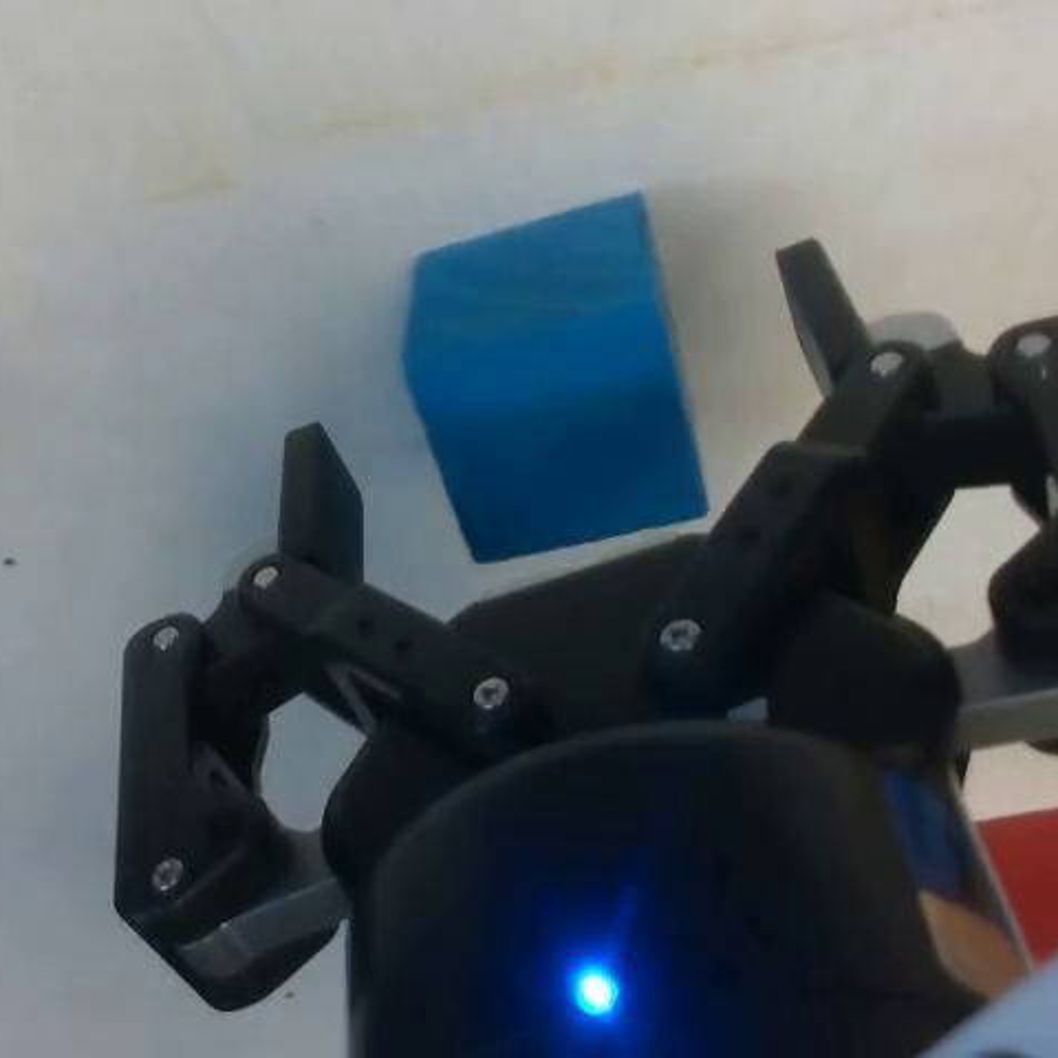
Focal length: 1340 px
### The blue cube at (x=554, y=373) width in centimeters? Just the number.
4.8

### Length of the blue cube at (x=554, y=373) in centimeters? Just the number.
6.8

